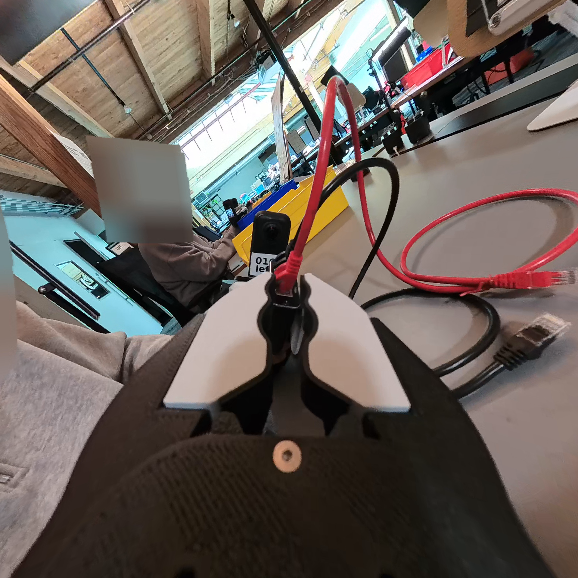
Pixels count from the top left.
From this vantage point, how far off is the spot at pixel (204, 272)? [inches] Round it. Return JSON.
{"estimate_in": 43}
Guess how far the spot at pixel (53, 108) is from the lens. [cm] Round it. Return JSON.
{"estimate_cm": 347}
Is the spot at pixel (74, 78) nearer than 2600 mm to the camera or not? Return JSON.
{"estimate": false}
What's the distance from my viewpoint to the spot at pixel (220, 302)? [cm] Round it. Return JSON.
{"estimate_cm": 10}
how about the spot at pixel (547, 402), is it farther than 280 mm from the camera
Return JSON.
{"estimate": false}
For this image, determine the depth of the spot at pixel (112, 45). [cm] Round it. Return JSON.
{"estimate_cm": 327}
